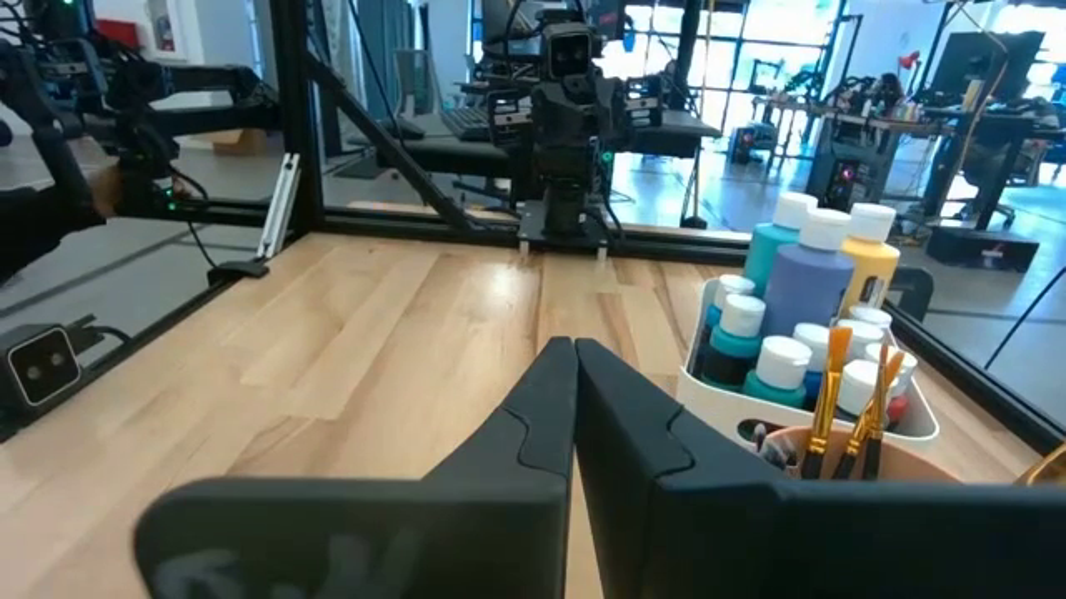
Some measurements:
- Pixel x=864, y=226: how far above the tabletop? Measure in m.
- 0.158 m
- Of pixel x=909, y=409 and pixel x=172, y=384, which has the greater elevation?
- pixel x=909, y=409
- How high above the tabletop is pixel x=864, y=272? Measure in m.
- 0.130 m
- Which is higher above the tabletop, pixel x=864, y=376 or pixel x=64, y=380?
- pixel x=864, y=376
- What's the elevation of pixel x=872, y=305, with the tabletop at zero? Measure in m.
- 0.105 m
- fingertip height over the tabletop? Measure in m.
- 0.193 m
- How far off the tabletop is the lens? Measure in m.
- 0.256 m
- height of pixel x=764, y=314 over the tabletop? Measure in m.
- 0.098 m
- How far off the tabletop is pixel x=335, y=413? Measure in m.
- 0.000 m
